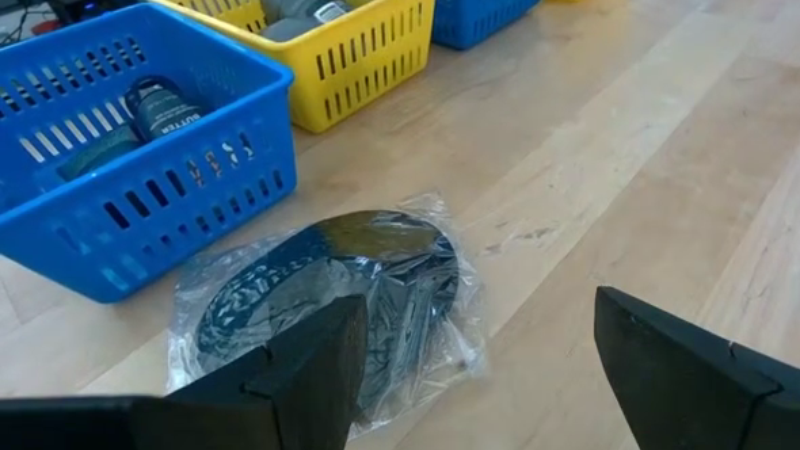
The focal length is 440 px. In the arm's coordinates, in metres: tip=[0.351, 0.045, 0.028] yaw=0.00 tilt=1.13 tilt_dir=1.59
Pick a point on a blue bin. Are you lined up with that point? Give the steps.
Blue bin: pixel (101, 229)
Spot straight below the gripper: (473, 372)
Offset right in the image ~ -0.125 m
Offset up in the image ~ 0.039 m
Image right, in the arm's axes = (cos(yaw), sin(yaw)) = (cos(0.00), sin(0.00)) = (1.000, 0.000)
Image up, in the arm's axes = (-sin(yaw), cos(yaw)) = (0.000, 1.000)
Move = offset right * image right + offset up * image up = -0.125 * (1.000, 0.000) + 0.039 * (0.000, 1.000) = (-0.125, 0.039) m
New position = tip + move = (0.351, 0.045) + (-0.125, 0.039) = (0.226, 0.084) m
Length of the move = sqrt((-0.125)**2 + 0.039**2) = 0.131 m
Lined up (within 0.02 m)? 0.131 >= 0.02, so no
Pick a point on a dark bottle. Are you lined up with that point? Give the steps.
Dark bottle: pixel (164, 113)
Spot straight below the gripper: (473, 372)
Offset right in the image ~ -0.149 m
Offset up in the image ~ 0.130 m
Image right, in the arm's axes = (cos(yaw), sin(yaw)) = (cos(0.00), sin(0.00)) = (1.000, 0.000)
Image up, in the arm's axes = (-sin(yaw), cos(yaw)) = (0.000, 1.000)
Move = offset right * image right + offset up * image up = -0.149 * (1.000, 0.000) + 0.130 * (0.000, 1.000) = (-0.149, 0.130) m
New position = tip + move = (0.351, 0.045) + (-0.149, 0.130) = (0.202, 0.175) m
Length of the move = sqrt((-0.149)**2 + 0.130**2) = 0.198 m
Lined up (within 0.02 m)? 0.198 >= 0.02, so no
